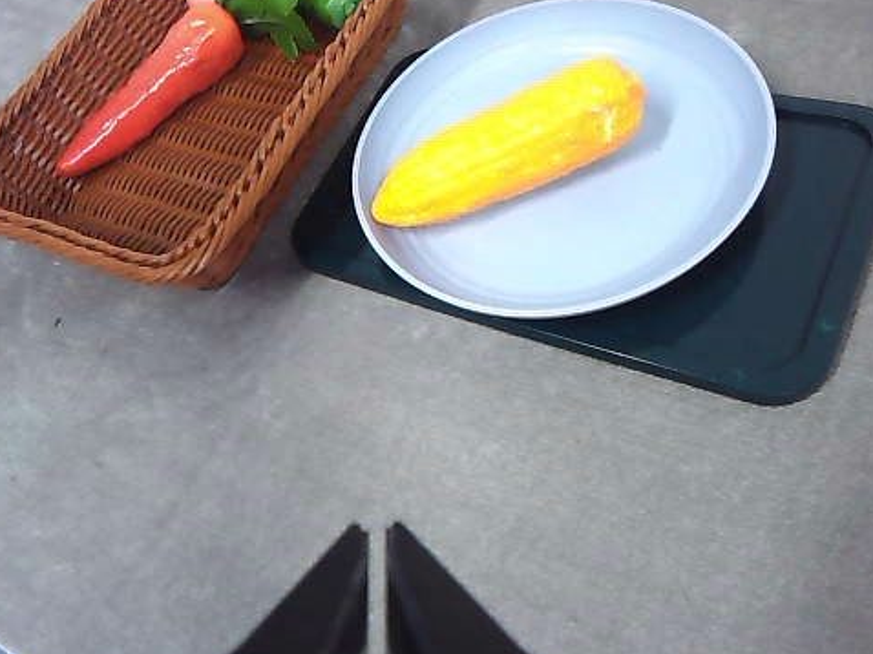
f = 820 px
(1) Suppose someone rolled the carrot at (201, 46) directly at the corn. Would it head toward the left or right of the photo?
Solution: Right.
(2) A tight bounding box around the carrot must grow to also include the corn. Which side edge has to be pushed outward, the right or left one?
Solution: Right.
